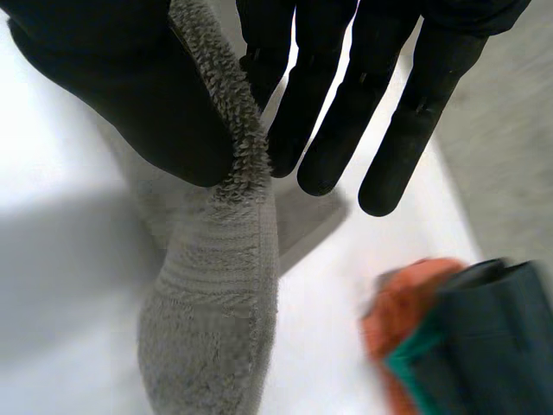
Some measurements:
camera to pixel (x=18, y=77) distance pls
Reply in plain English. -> The z-distance from the camera to pixel (x=18, y=77) is 230 mm.
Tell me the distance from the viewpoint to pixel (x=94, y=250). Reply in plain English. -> Pixel (x=94, y=250) lies at roughly 230 mm from the camera.
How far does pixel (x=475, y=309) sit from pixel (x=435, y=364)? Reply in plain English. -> The Euclidean distance from pixel (x=435, y=364) to pixel (x=475, y=309) measures 60 mm.
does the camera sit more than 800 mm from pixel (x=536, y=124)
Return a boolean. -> false
